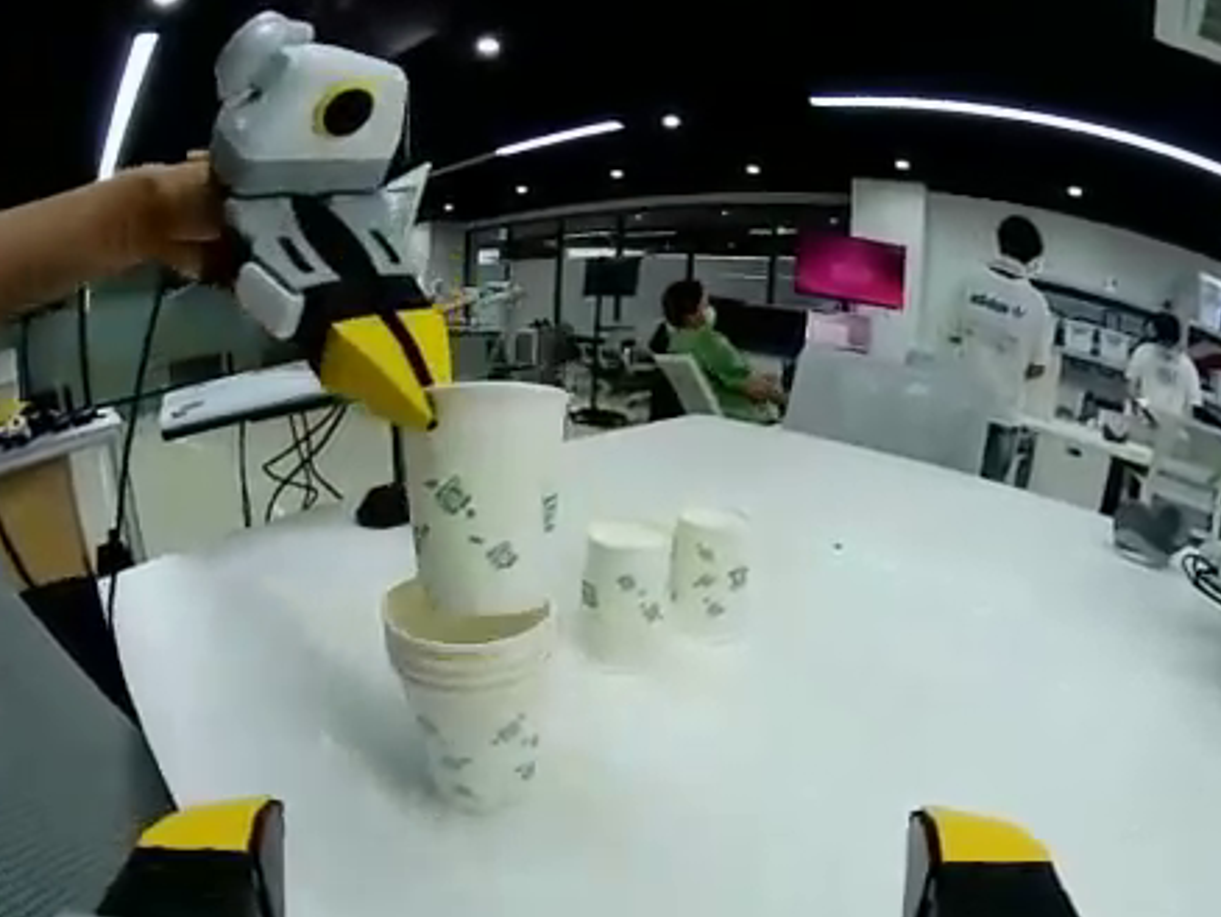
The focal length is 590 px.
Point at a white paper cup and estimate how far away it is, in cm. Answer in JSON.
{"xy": [709, 564], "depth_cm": 40.1}
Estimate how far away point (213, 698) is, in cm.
31.6
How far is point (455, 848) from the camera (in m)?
0.235
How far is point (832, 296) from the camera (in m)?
2.692
